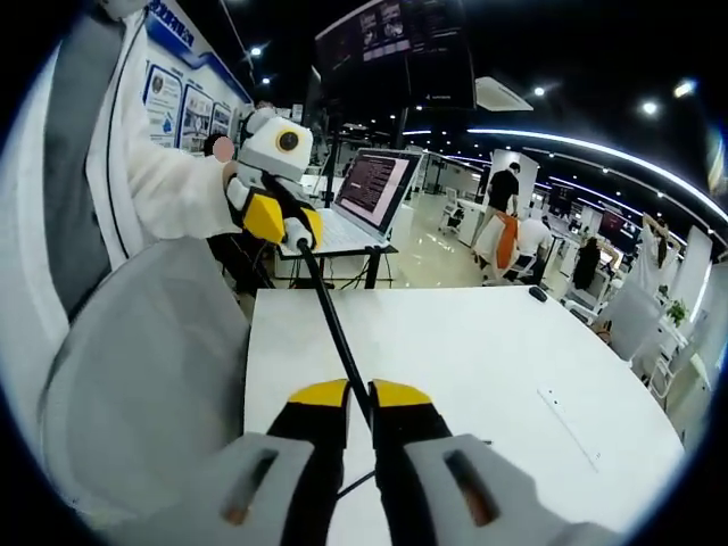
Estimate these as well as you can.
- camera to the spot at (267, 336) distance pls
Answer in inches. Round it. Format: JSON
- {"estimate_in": 17}
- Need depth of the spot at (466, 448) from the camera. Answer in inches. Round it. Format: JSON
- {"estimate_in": 2}
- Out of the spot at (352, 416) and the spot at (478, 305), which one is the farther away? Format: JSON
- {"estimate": "spot at (478, 305)"}
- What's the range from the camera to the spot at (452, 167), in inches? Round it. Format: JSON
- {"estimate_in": 199}
